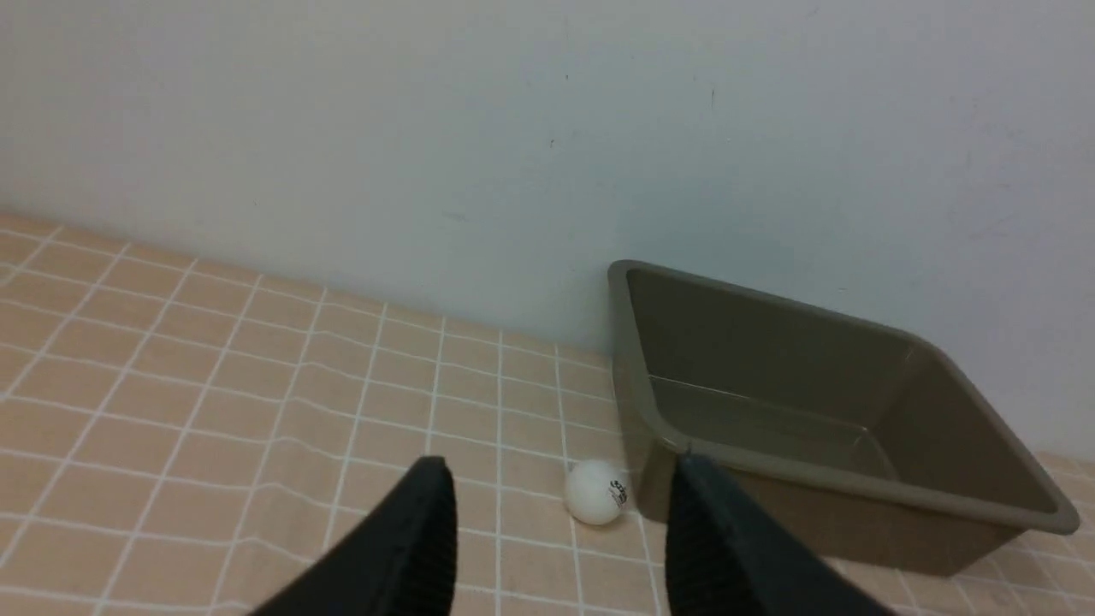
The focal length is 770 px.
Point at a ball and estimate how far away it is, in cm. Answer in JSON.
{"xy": [594, 497], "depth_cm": 46.5}
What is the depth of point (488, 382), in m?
0.572
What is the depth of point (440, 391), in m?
0.548
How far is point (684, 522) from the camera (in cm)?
11.1
